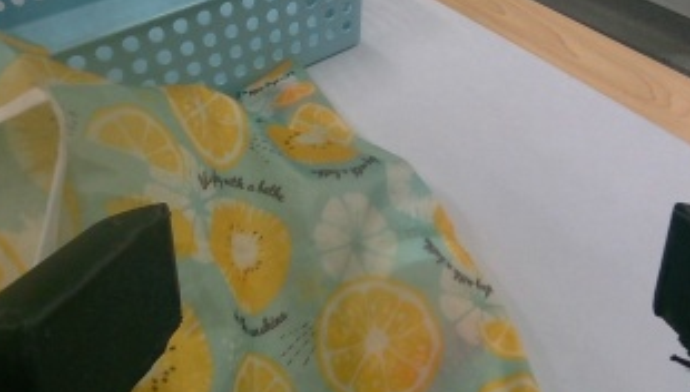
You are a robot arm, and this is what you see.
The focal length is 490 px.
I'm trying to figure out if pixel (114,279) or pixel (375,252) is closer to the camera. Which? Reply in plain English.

Out of pixel (114,279) and pixel (375,252), closest to the camera is pixel (114,279).

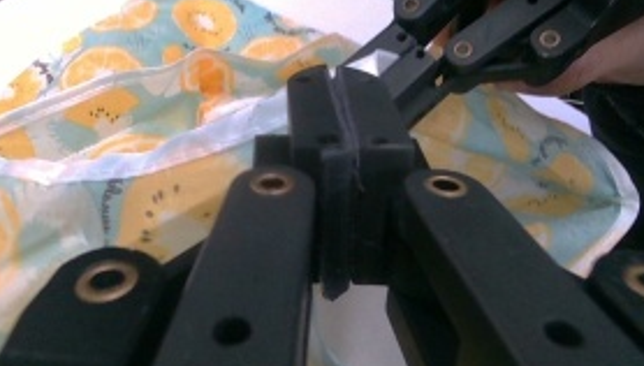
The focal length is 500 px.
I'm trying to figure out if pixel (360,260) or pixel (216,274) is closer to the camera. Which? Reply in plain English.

Out of pixel (360,260) and pixel (216,274), closest to the camera is pixel (216,274).

